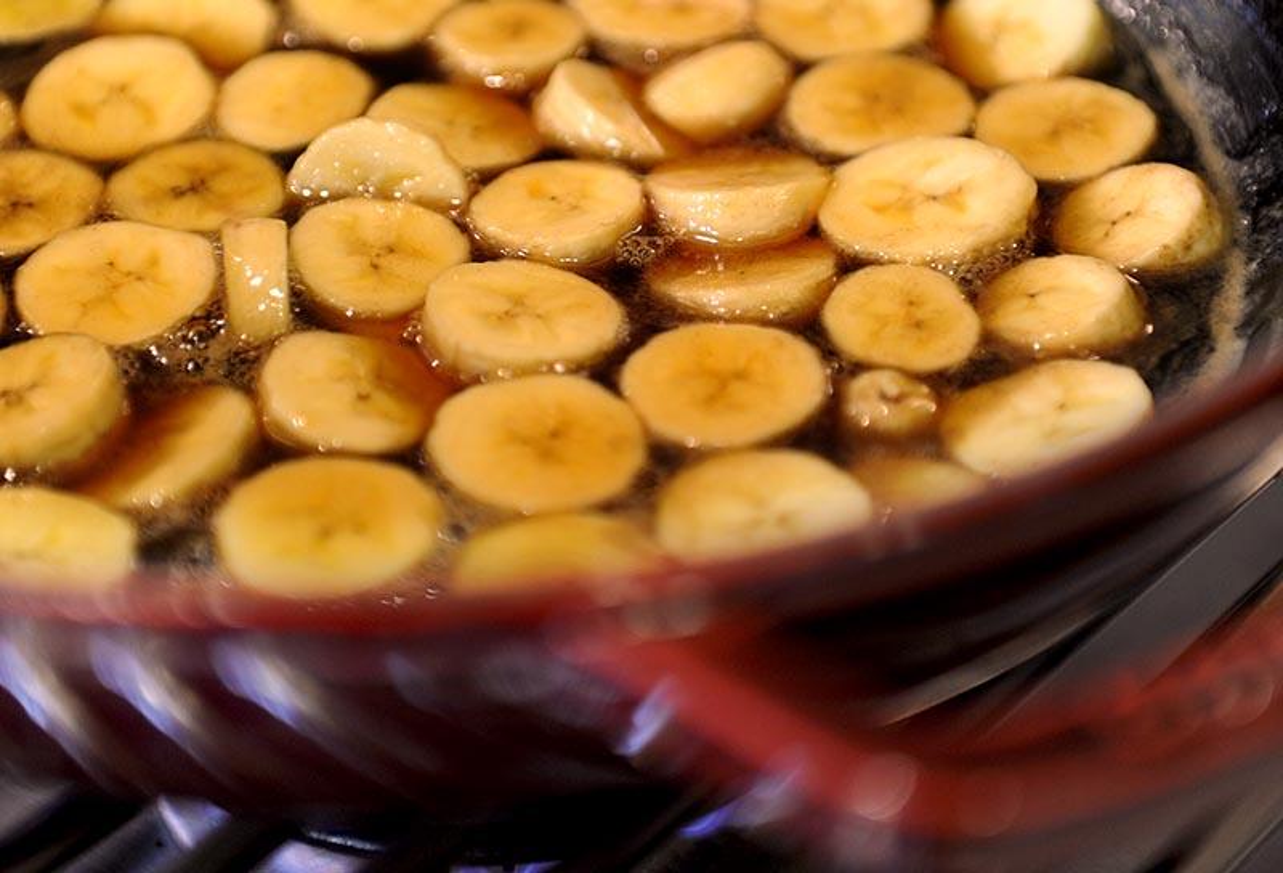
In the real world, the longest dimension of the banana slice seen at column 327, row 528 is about 0.03 metres.
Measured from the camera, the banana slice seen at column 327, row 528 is 0.37 metres away.
